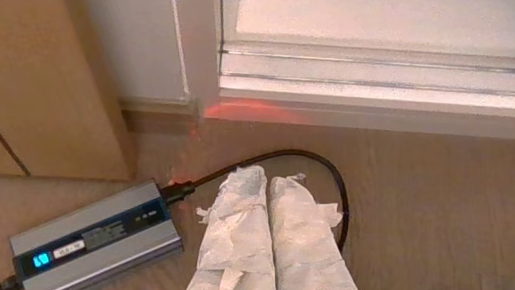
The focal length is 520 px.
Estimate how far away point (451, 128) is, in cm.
83.5
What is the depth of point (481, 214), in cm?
78.7
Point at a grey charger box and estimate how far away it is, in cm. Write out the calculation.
Position in the image: (116, 235)
Opposite edges: (18, 276), (168, 212)
Size in the image = sqrt((168 - 18)^2 + (276 - 212)^2) = 163 px
True size: about 22.6 cm
Depth = focal length * true size / size in the image = 520 * 22.6 / 163 = 72.1 cm
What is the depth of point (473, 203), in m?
0.795
